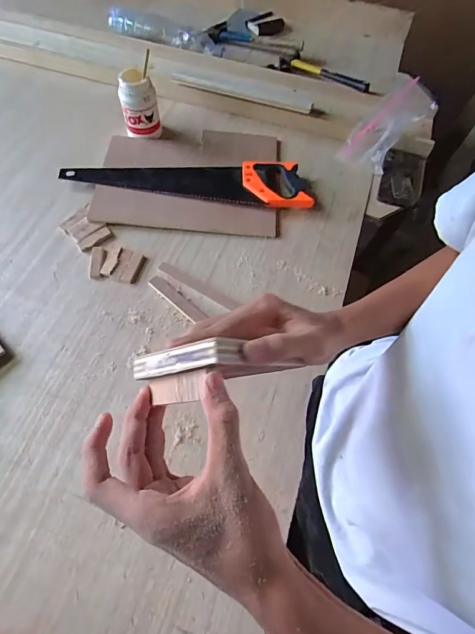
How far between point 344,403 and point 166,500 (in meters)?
0.285

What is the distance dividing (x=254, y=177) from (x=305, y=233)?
16.1 cm

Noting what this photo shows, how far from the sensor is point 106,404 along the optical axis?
0.590 meters

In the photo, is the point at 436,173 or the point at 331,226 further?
the point at 436,173

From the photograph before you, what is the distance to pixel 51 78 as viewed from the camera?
3.120 ft

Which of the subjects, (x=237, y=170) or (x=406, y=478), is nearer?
(x=406, y=478)

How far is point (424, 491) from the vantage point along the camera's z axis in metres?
0.317

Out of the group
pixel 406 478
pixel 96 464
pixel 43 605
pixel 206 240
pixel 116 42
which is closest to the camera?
pixel 96 464

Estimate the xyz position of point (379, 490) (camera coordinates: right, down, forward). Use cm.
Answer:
(14.5, 17.6, 38.0)

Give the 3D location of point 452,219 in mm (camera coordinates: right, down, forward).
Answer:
(223, -101, 389)

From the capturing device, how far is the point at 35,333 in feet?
2.124

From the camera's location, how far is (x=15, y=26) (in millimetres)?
1021

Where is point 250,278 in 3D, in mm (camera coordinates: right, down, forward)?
(26, -73, 714)

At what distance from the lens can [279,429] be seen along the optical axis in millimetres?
590

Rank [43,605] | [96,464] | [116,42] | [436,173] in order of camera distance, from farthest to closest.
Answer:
[436,173], [116,42], [43,605], [96,464]

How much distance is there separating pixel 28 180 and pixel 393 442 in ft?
2.786

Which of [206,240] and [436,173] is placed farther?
[436,173]

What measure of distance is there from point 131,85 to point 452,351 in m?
0.789

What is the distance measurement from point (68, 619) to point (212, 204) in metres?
0.698

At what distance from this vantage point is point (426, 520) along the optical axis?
31.5 centimetres

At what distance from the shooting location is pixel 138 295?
688 mm

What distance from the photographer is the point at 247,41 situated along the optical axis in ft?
3.404

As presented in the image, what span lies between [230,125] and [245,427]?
2.319ft
